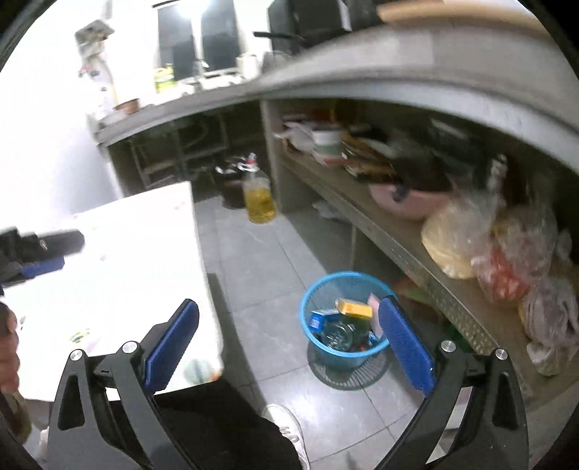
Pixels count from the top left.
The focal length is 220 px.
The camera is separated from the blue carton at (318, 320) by 0.50m.
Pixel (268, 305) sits 0.81m from the camera.
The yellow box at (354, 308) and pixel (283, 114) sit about 0.94m from each other.
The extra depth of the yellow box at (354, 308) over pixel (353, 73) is 0.21m.
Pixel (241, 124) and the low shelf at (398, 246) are 1.39m apart.
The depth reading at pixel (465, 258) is 0.32m.
